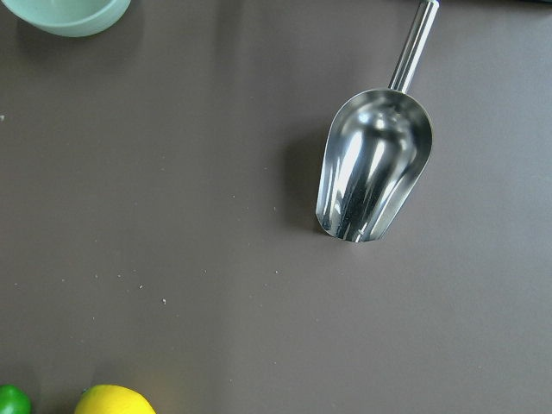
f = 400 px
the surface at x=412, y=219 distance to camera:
0.405 m
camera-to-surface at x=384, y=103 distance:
0.378 m
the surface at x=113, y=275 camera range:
0.393 m
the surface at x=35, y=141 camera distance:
0.409 m
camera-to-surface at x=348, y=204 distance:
0.389 m
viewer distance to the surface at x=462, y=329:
0.392 m
